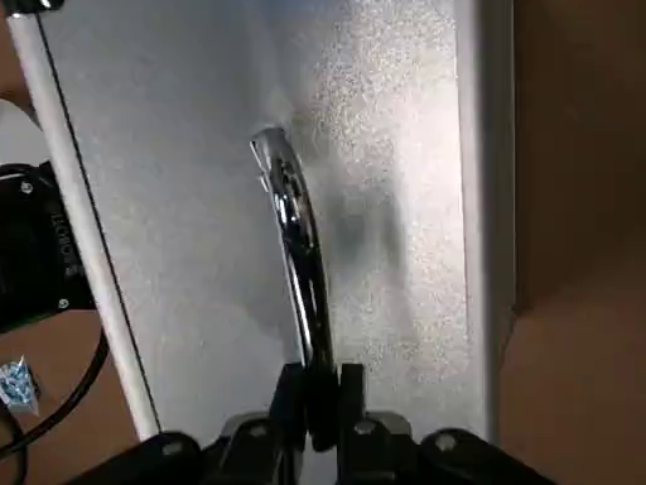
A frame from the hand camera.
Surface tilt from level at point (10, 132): 5°
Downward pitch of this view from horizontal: 51°
